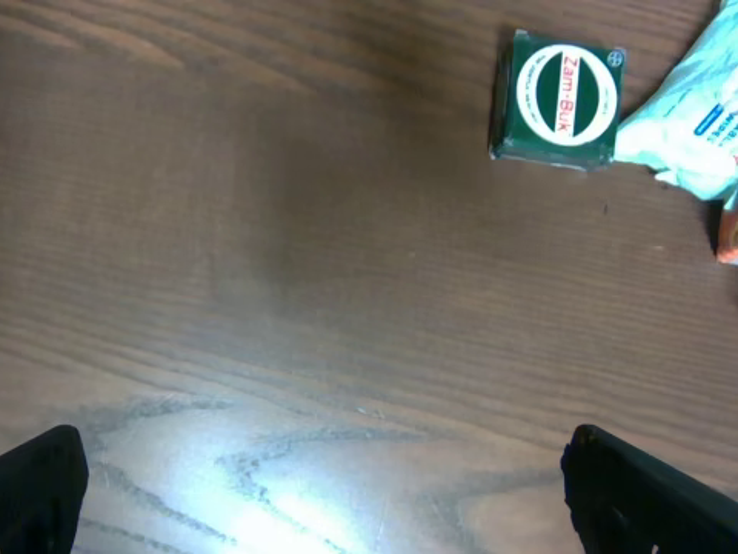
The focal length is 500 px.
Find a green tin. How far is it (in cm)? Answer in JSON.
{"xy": [557, 93], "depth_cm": 26.5}
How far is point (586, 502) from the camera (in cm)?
8.4
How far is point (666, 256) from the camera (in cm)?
28.6
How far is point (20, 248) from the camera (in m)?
0.28
